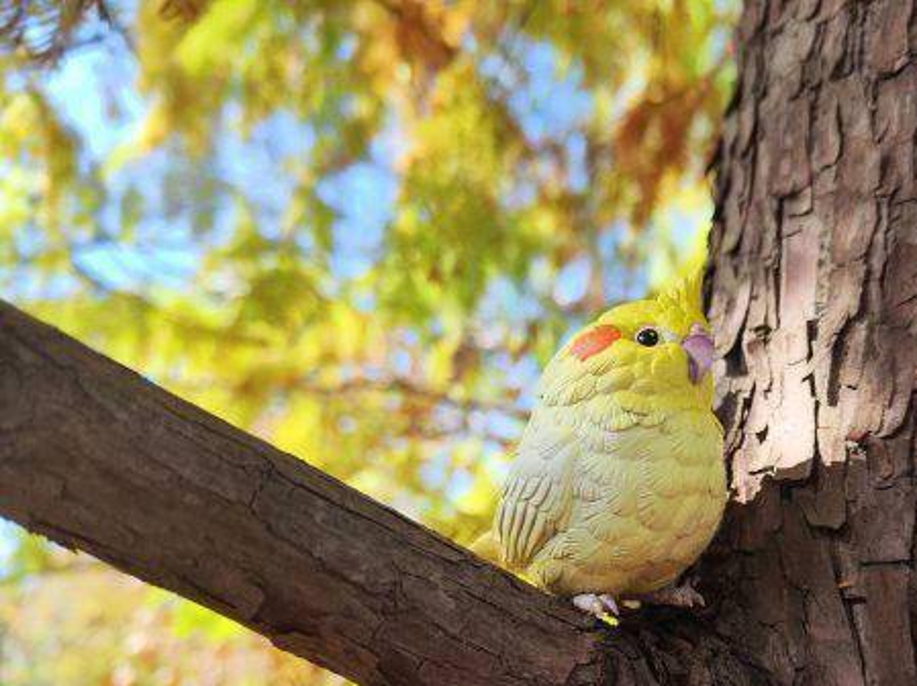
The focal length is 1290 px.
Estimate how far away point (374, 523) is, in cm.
31.8
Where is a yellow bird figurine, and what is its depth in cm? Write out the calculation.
Pixel: (619, 462)
Opposite edges: (583, 609), (668, 290)
Apparent size = √((668 − 583)² + (609 − 290)²) = 330 px
Actual size ≈ 9.5 cm
Depth = focal length × actual size / apparent size = 1290 × 9.5 / 330 = 37.1 cm
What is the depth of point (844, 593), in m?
0.382
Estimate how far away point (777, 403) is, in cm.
41.9
